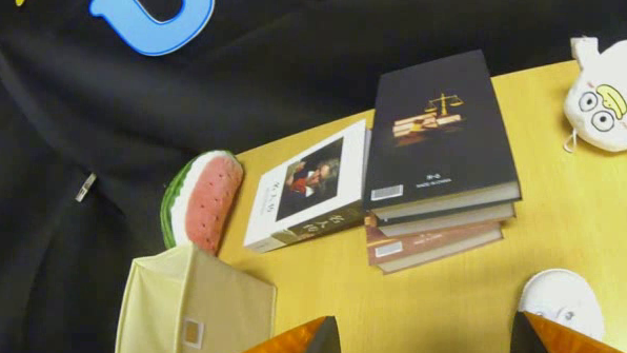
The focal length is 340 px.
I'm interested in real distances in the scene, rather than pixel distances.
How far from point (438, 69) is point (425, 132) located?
0.560 ft

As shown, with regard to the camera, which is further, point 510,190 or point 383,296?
point 383,296

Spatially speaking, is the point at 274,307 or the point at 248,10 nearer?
the point at 274,307

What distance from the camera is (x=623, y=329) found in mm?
210

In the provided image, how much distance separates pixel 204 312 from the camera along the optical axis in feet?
1.325

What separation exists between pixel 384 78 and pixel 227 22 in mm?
429

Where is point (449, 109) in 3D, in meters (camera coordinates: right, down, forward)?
(0.167, -0.100, 0.403)

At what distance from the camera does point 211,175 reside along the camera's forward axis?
2.438 ft

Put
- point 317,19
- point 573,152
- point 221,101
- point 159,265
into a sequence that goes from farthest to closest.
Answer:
point 221,101, point 317,19, point 159,265, point 573,152

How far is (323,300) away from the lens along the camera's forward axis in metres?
0.476

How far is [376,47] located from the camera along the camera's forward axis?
27.95 inches

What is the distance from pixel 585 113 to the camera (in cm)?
33.5

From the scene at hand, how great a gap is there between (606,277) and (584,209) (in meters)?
0.108

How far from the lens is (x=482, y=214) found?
0.342 m

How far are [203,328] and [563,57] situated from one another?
0.915 meters

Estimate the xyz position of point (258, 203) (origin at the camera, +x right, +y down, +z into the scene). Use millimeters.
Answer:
(-107, 57, 653)

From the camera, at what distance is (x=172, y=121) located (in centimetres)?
95.7

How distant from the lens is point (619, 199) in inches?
11.63

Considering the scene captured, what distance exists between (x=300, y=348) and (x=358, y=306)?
1.139ft

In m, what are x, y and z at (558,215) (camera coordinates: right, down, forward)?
(0.293, 0.055, 0.341)

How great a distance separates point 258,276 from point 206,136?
0.561 metres

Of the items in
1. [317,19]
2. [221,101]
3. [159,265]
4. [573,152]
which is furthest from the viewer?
[221,101]

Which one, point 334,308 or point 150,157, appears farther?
point 150,157
